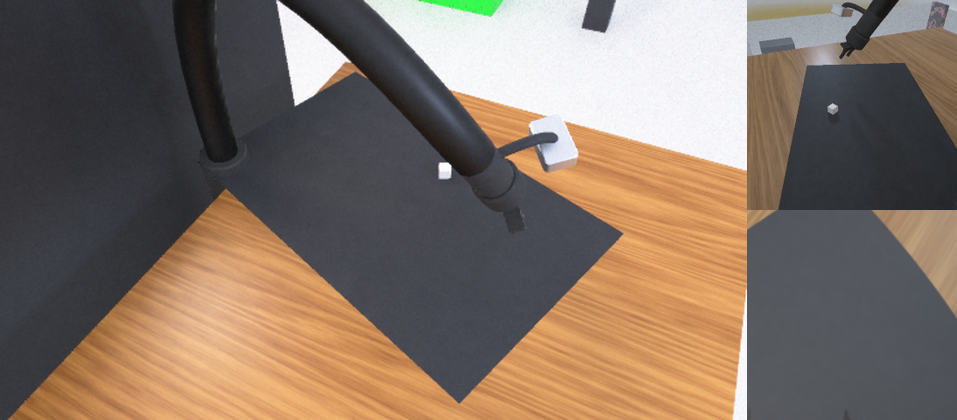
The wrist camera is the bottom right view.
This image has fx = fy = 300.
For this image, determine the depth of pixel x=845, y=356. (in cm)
20.9 centimetres.
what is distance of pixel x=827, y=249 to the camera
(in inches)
8.8 inches.
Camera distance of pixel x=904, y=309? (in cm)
21.6 centimetres.
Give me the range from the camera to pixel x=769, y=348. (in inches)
8.2 inches.
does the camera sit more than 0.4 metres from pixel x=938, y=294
No.
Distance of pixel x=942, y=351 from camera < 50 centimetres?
Yes.
